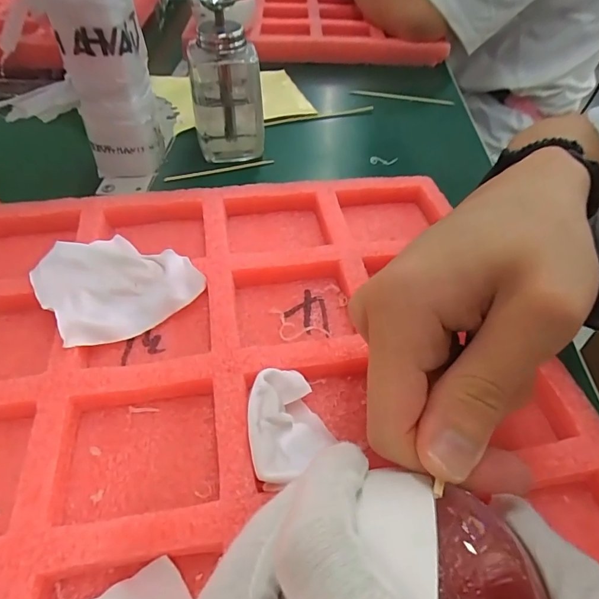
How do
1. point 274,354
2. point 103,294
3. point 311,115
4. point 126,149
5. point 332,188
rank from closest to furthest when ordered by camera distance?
1. point 274,354
2. point 103,294
3. point 332,188
4. point 126,149
5. point 311,115

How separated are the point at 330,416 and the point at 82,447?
0.379ft

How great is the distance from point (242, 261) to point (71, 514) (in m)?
0.149

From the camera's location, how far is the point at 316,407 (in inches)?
8.43

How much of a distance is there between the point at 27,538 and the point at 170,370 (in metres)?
0.082

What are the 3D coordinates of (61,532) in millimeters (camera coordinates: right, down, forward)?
(-89, 87, 162)

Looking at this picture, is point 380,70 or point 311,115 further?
point 380,70

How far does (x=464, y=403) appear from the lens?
13.0 centimetres

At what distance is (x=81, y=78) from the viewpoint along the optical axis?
0.302 metres

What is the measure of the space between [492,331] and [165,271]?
0.592ft

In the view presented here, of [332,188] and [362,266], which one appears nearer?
[362,266]

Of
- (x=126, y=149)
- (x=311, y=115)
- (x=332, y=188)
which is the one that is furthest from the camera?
(x=311, y=115)

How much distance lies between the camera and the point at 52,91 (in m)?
0.309

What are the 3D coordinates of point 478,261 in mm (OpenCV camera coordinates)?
(55, -12, 132)

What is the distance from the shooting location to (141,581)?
16.3cm

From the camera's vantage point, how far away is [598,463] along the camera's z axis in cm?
18.5

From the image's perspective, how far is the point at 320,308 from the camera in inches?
10.08

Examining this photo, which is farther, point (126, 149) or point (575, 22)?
point (575, 22)

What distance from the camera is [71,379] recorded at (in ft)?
0.668

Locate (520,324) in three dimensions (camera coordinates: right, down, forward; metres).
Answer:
(0.065, 0.007, 0.128)

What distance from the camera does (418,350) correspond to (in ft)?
0.437

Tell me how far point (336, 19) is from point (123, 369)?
579mm

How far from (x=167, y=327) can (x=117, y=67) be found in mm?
193
